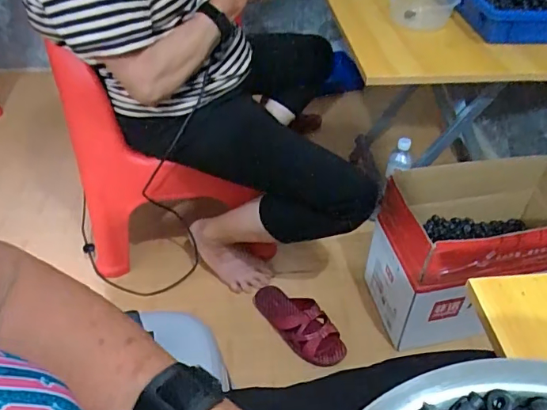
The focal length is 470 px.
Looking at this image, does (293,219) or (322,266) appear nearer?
(293,219)

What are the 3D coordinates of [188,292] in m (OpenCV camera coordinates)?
(-0.196, 0.201, 1.084)

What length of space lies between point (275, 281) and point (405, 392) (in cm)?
78.5

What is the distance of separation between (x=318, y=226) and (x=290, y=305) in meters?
0.192

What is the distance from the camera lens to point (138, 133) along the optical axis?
2.914 feet

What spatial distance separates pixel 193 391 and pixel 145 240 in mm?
934

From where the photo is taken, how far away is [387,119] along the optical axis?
147.8cm

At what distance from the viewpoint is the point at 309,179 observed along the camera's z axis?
91.1 cm

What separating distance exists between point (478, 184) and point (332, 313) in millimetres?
439

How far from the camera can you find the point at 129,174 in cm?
92.1

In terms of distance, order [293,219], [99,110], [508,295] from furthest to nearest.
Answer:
[293,219] → [99,110] → [508,295]

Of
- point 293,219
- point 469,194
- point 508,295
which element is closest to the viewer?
point 508,295

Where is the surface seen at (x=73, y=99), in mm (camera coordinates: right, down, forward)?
(-344, -182, 821)

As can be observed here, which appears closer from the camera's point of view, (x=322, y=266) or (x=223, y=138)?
(x=223, y=138)

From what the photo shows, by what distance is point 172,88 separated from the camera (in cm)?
76.9

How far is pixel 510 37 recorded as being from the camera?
927 mm

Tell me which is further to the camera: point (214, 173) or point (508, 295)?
point (214, 173)

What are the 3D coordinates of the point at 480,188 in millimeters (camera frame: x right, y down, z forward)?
(463, -36, 1019)

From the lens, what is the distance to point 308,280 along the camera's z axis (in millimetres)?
1093

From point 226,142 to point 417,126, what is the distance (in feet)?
2.642

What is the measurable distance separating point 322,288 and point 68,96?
651 millimetres

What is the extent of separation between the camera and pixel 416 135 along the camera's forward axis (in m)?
1.499

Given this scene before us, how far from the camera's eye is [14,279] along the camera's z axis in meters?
0.282
